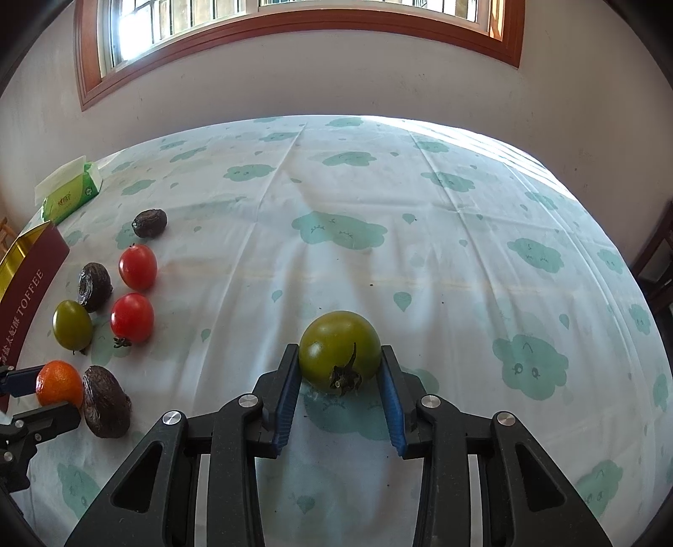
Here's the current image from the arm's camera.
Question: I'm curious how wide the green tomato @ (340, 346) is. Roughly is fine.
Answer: 4 centimeters

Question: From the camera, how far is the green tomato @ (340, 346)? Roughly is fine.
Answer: 10 centimeters

